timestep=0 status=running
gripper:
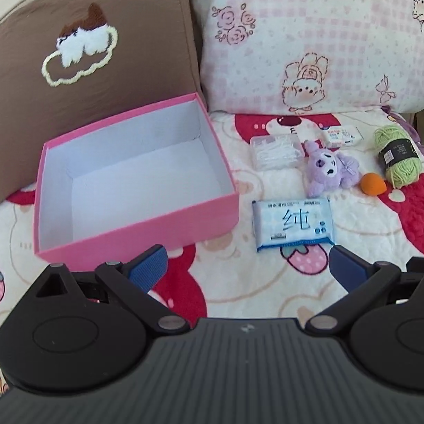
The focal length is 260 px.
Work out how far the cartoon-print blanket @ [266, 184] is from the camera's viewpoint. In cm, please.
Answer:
44.3 centimeters
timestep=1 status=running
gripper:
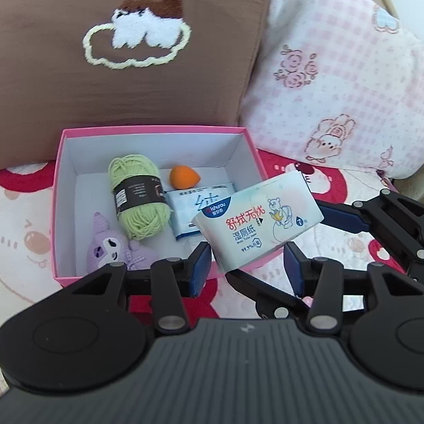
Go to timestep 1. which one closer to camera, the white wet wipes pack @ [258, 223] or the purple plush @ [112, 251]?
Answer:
the white wet wipes pack
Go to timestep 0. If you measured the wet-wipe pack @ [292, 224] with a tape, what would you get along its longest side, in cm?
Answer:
12.4 centimeters
